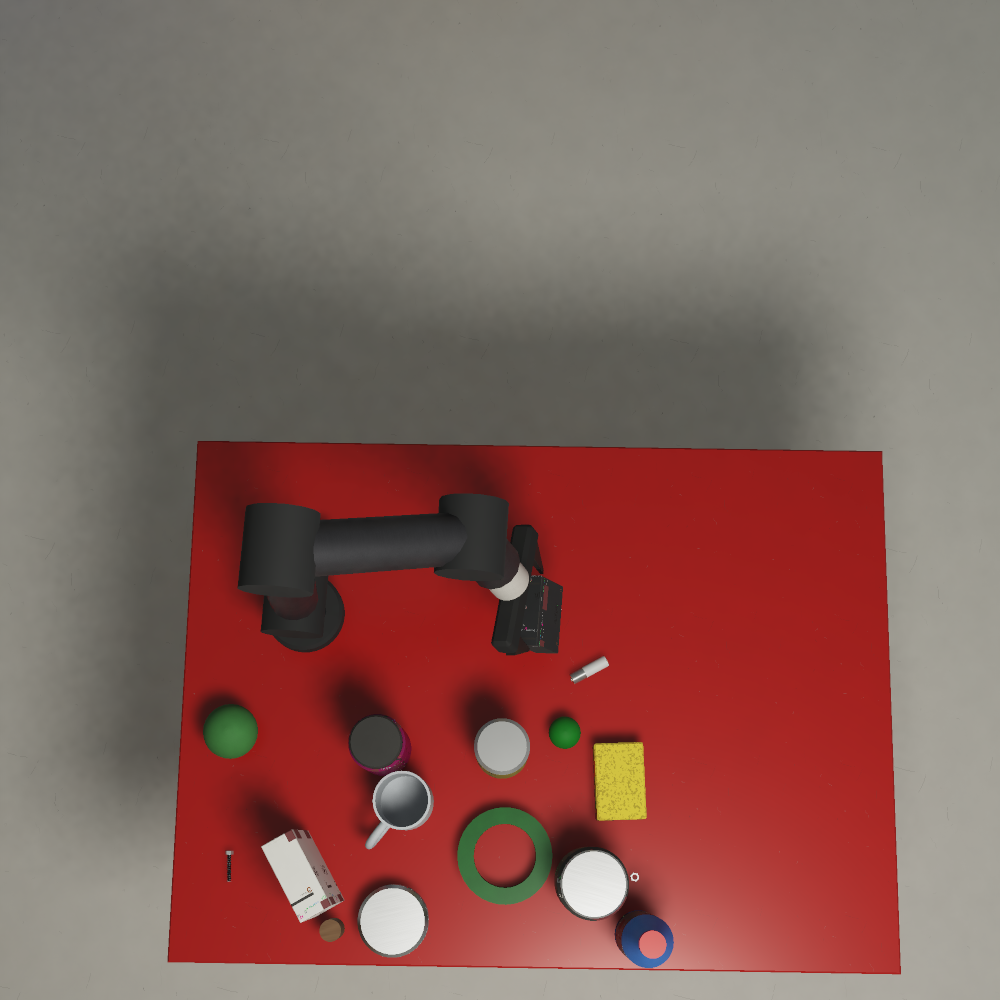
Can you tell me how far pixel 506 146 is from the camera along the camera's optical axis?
2966 millimetres

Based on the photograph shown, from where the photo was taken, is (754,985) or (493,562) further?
(754,985)

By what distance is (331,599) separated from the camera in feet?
6.51

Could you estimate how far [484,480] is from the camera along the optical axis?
2054 mm

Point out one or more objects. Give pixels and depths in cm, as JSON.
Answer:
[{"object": "mug", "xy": [400, 804], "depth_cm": 196.3}, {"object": "can", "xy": [393, 920], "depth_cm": 190.4}]

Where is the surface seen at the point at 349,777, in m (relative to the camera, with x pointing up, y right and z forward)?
(-0.345, -0.187, 1.974)

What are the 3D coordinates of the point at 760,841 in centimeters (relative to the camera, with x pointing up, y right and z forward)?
(-42.1, 32.1, 195.7)

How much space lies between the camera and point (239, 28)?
3017 millimetres

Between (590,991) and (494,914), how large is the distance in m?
0.79

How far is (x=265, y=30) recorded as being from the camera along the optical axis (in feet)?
9.89

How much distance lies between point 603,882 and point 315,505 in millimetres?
603

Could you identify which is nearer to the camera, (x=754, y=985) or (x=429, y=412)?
(x=754, y=985)

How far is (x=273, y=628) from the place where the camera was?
1862 millimetres

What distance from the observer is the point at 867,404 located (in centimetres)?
286.0

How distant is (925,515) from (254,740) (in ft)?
4.58

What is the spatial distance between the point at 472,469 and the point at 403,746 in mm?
395

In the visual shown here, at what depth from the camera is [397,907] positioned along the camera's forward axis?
1.91 meters

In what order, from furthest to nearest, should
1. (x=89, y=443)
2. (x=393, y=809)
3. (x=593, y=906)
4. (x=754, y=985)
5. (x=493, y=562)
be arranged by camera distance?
(x=89, y=443)
(x=754, y=985)
(x=393, y=809)
(x=593, y=906)
(x=493, y=562)
